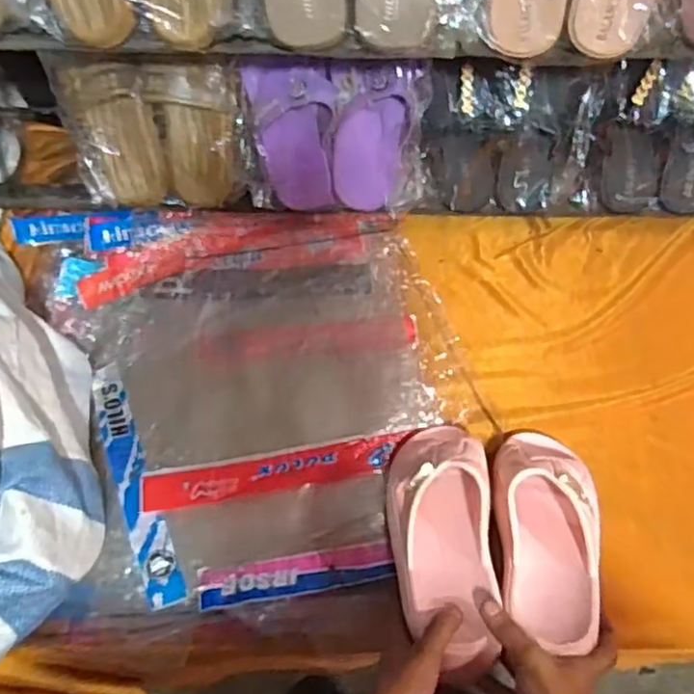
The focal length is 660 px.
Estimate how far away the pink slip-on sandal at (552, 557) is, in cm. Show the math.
Endpoints: (548, 436), (547, 652)
Real size: about 21.6 cm
Size in pixels = sqrt((548 - 547)^2 + (652 - 436)^2) = 216 px
Distance = focal length * real size / size in pixels = 660 * 21.6 / 216 = 66.0 cm
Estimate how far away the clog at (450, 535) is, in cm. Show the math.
Endpoints: (431, 427), (453, 676)
Real size: about 24.4 cm
Size in pixels = sqrt((453 - 431)^2 + (676 - 427)^2) = 250 px
Distance = focal length * real size / size in pixels = 660 * 24.4 / 250 = 64.4 cm
